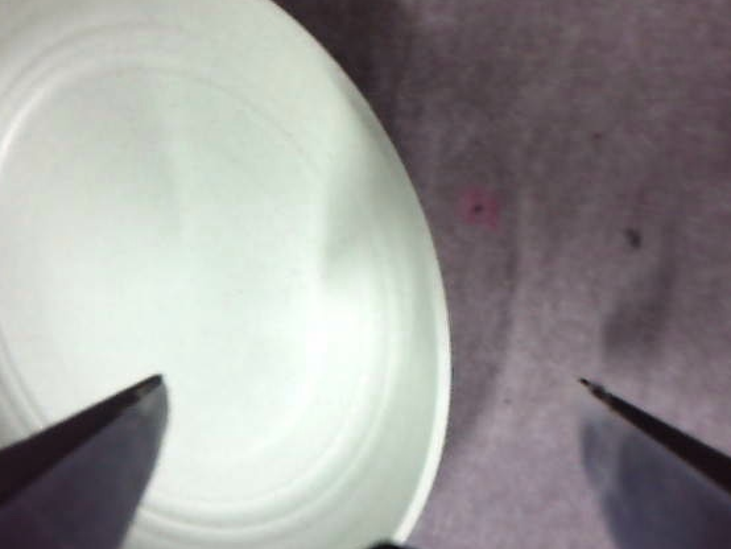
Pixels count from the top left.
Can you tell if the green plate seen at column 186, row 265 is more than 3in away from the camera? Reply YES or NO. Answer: YES
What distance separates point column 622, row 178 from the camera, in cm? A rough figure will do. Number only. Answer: 14
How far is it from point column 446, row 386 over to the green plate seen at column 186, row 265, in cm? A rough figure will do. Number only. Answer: 10
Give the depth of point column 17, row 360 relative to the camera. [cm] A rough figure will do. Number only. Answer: 23
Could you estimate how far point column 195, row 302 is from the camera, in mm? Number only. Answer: 194
